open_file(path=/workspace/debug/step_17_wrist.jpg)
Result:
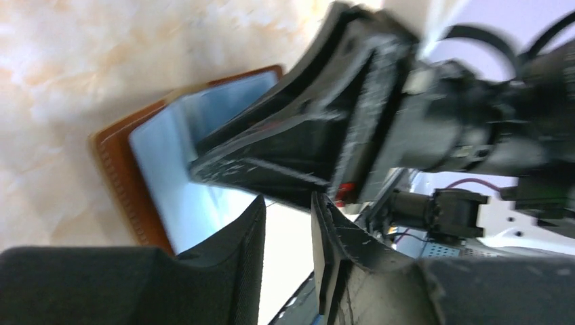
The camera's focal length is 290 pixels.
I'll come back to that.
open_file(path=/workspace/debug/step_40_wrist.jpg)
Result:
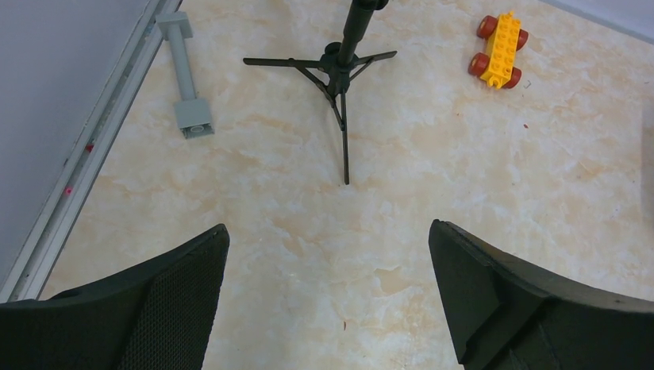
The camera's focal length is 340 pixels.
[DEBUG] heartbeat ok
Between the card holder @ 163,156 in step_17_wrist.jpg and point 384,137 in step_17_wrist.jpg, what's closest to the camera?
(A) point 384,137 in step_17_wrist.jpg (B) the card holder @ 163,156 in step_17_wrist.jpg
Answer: A
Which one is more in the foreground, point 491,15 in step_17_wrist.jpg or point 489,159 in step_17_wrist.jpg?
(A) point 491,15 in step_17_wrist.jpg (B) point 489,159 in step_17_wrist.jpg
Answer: B
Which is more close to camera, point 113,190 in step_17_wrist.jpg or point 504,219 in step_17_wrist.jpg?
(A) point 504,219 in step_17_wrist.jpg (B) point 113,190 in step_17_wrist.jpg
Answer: B
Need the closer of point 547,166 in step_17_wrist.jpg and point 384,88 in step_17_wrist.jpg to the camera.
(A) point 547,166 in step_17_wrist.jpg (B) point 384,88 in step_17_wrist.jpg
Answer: B
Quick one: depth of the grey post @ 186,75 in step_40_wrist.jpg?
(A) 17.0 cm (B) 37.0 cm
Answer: B
